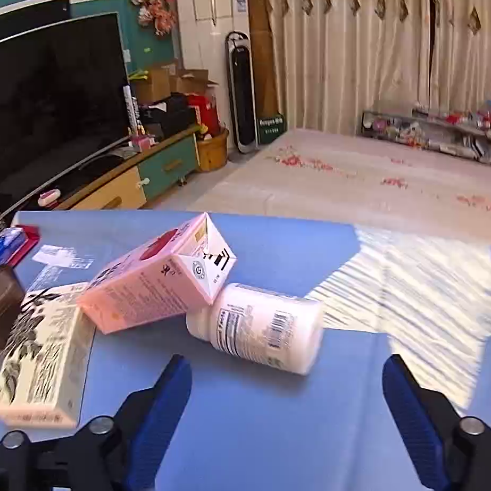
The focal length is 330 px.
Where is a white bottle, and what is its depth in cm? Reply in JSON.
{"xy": [258, 325], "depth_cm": 19.1}
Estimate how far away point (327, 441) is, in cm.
17.3
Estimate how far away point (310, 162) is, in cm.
177.1
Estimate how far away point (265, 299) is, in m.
0.197
